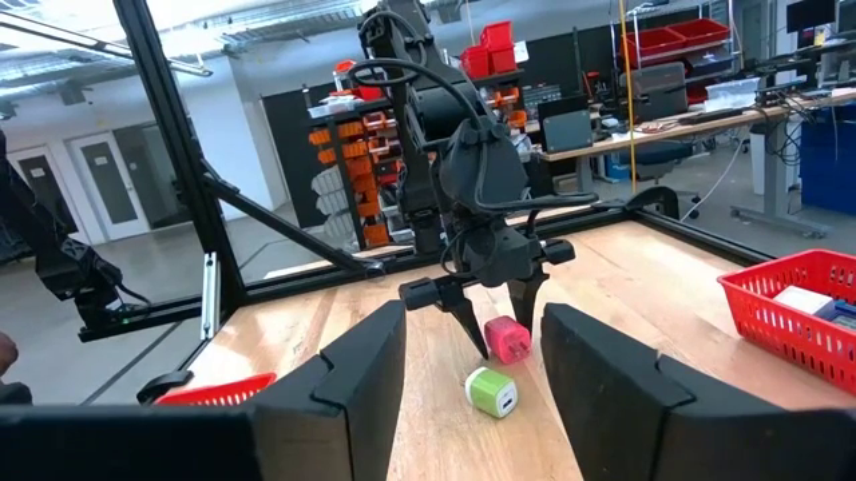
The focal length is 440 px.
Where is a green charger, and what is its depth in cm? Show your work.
Position in the image: (488, 386)
Endpoints: (466, 380), (517, 404)
Apparent size = √((517 - 466)² + (404 - 380)²) = 56 px
Physical size ≈ 4.6 cm
Distance from the camera = focal length · physical size / apparent size = 440 · 4.6 / 56 = 36.1 cm
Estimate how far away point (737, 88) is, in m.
2.503
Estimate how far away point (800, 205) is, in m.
2.813
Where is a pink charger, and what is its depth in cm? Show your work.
Position in the image: (506, 334)
Endpoints: (499, 316), (517, 360)
Apparent size = √((517 - 499)² + (360 - 316)²) = 48 px
Physical size ≈ 4.5 cm
Distance from the camera = focal length · physical size / apparent size = 440 · 4.5 / 48 = 41.2 cm
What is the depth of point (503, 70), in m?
2.417
